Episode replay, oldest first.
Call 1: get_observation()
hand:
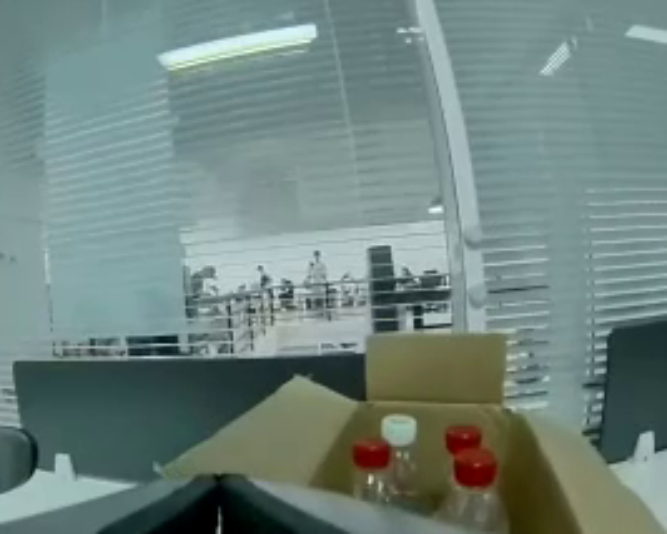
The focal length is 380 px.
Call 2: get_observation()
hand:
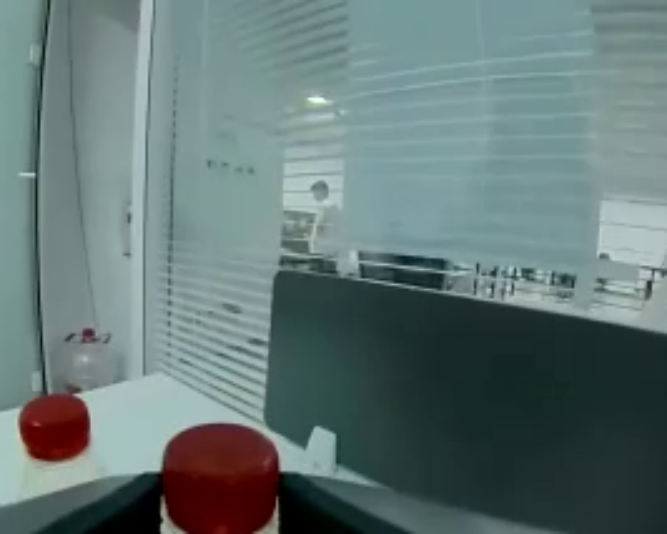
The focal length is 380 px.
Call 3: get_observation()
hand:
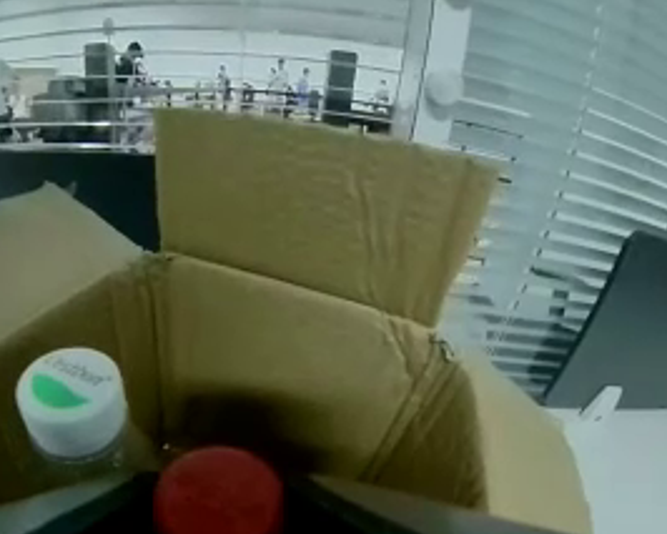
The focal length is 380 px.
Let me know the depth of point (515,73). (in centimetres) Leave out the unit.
33
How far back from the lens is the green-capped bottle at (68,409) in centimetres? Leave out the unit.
8
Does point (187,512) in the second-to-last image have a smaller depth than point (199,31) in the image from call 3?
yes
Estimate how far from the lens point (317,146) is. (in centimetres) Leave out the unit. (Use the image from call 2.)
55
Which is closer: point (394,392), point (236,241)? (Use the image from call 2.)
point (394,392)
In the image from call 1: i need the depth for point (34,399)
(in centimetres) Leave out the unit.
56
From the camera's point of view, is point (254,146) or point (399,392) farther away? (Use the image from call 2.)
point (254,146)
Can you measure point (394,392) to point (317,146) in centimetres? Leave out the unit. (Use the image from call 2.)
35
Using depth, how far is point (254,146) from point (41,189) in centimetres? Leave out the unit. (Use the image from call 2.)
121
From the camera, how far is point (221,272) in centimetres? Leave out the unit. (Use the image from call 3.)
22
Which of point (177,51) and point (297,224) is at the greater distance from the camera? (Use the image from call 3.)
point (177,51)
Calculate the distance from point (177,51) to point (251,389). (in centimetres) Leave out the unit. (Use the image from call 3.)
31
